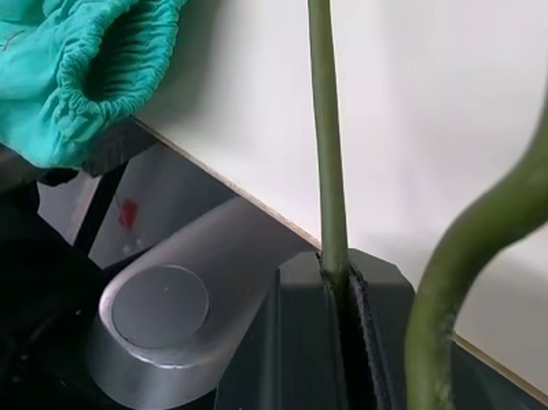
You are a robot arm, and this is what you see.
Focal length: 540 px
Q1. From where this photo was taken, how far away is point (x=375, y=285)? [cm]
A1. It's 7.5 centimeters away.

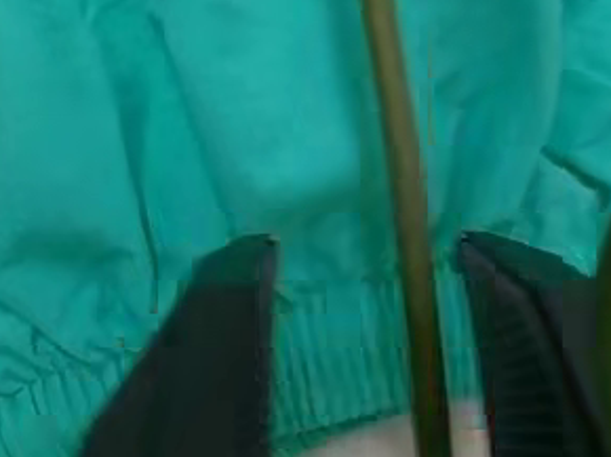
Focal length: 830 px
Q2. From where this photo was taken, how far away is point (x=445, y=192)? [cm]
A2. It's 11.0 centimeters away.

